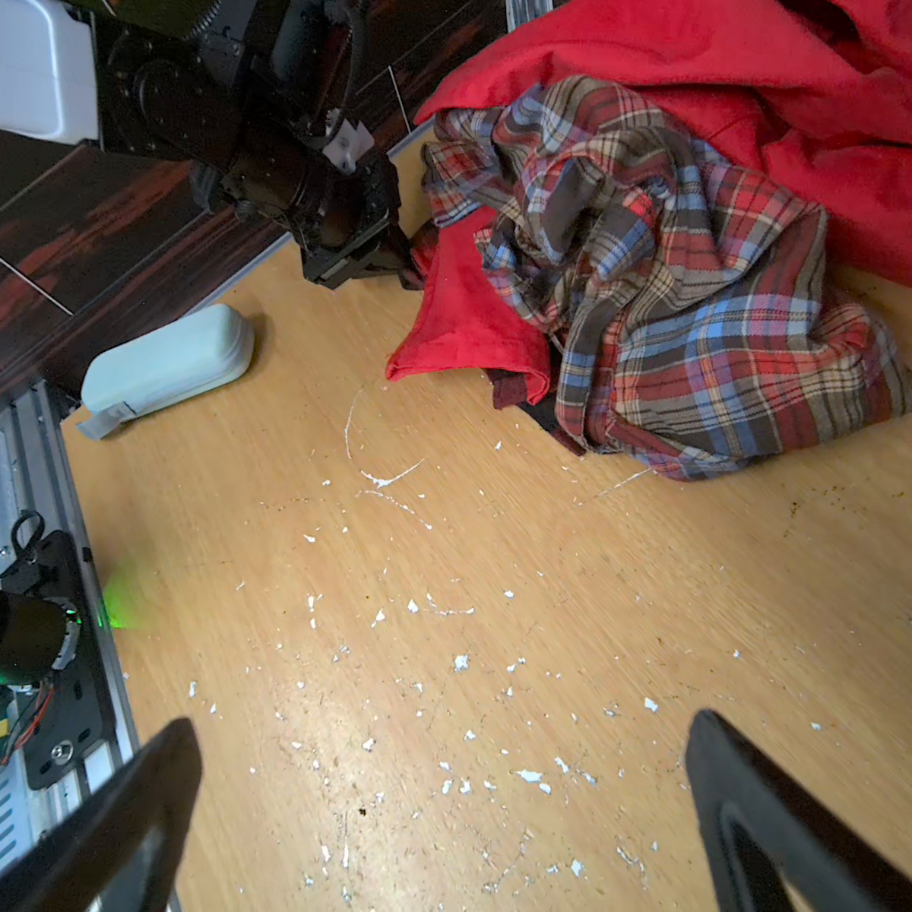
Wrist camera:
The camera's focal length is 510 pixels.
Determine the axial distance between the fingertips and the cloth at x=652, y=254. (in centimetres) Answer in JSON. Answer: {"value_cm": 25.8}
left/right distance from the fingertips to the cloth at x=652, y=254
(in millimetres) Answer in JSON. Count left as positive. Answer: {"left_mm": -138}
